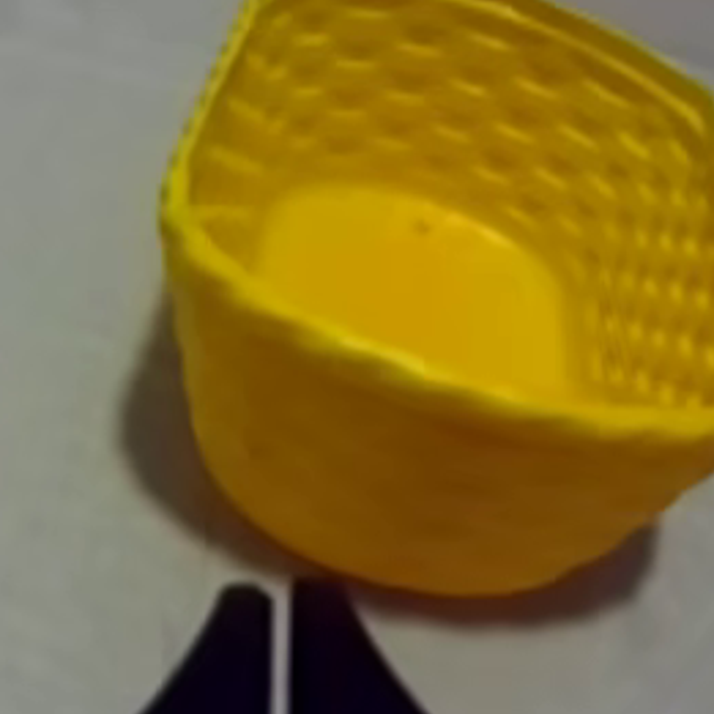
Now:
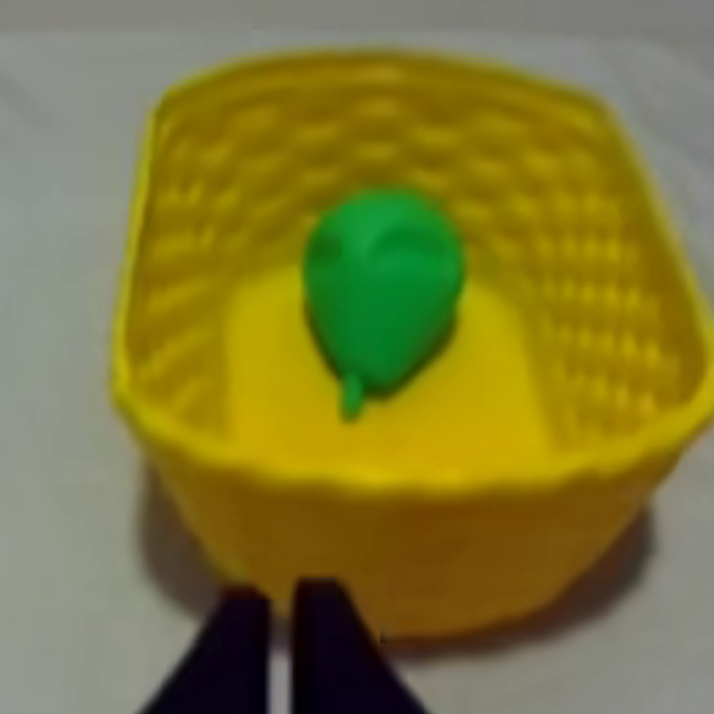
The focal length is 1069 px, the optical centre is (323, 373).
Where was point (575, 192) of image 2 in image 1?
[661, 183]
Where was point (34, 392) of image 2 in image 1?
[45, 240]
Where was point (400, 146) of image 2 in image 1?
[495, 92]
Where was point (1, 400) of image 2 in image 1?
[8, 239]
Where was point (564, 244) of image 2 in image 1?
[636, 234]
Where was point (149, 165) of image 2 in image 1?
[240, 24]
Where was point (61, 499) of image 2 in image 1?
[48, 354]
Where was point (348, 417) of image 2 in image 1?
hidden
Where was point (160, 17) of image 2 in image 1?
out of view
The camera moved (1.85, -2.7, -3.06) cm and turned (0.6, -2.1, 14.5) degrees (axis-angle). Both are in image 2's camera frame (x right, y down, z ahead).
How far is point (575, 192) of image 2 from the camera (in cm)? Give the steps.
In image 1: (661, 183)
Lens distortion: too large to triangulate
Estimated depth ≈ 41.0 cm
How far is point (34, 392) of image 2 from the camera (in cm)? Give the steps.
In image 1: (45, 240)
Lens distortion: too large to triangulate
Estimated depth ≈ 41.3 cm
